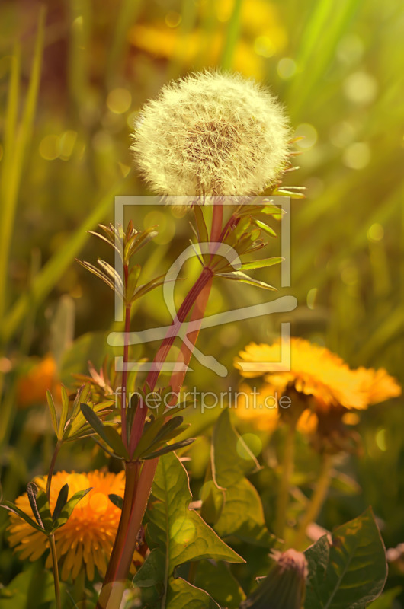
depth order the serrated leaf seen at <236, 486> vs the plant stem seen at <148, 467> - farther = serrated leaf
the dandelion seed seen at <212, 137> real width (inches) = 1.7
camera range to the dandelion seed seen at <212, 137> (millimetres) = 230
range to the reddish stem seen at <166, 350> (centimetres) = 21.8
